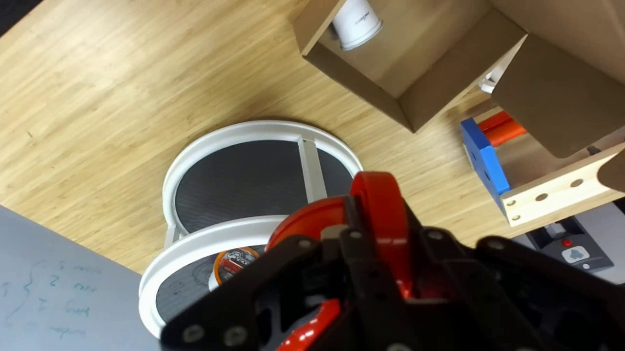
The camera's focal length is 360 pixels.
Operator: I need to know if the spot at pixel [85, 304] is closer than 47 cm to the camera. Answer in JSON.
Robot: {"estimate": false}
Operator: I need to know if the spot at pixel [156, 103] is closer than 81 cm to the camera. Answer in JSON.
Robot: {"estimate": true}
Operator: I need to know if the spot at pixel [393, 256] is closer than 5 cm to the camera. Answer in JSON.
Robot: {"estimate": false}
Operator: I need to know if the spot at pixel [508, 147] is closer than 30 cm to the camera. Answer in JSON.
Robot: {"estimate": false}
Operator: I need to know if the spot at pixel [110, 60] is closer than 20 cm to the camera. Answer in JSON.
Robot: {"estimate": false}
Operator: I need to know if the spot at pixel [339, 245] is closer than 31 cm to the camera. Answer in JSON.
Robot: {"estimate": true}
